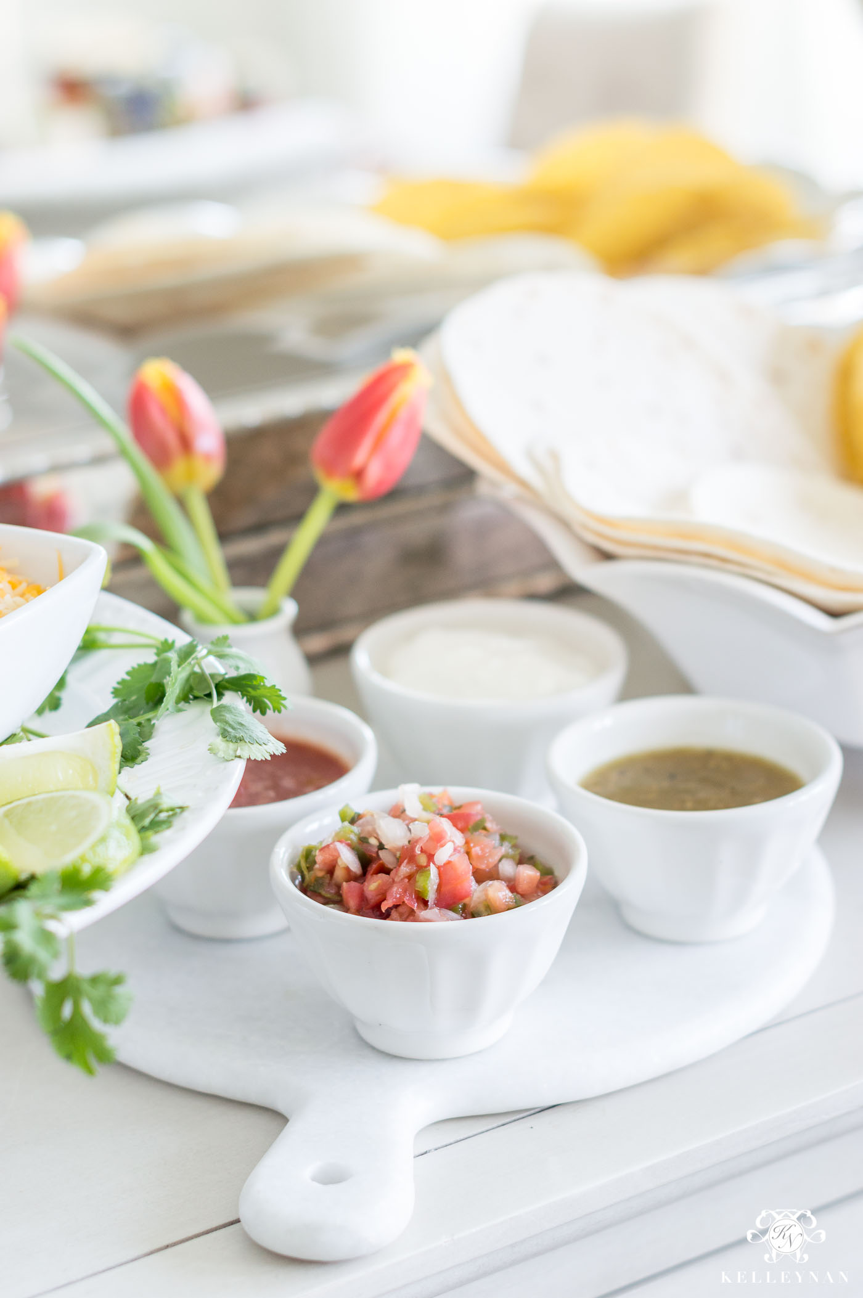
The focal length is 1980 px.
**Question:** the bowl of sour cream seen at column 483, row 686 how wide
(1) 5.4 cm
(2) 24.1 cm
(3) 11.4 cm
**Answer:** 3

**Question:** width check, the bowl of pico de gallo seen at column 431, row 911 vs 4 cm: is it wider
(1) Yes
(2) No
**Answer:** 1

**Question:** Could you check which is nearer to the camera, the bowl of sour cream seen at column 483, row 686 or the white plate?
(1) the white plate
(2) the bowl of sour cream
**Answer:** 1

